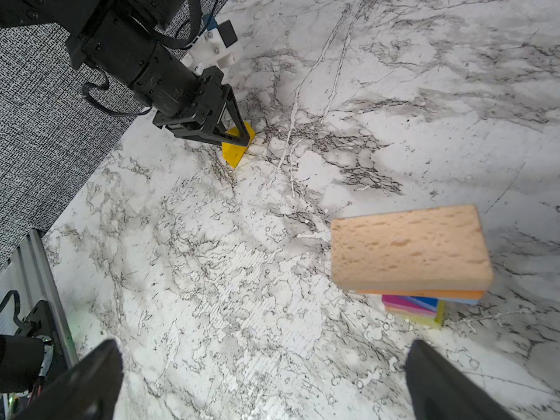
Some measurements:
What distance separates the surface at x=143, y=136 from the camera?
21.9 in

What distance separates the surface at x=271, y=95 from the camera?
17.1 in

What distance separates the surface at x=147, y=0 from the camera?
9.8 in

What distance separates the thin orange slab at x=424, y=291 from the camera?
5.2 in

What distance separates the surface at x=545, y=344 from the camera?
8.3 in

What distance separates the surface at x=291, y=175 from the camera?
14.1 in

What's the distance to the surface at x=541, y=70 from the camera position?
11.0 in

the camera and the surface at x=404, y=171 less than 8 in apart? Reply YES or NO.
NO

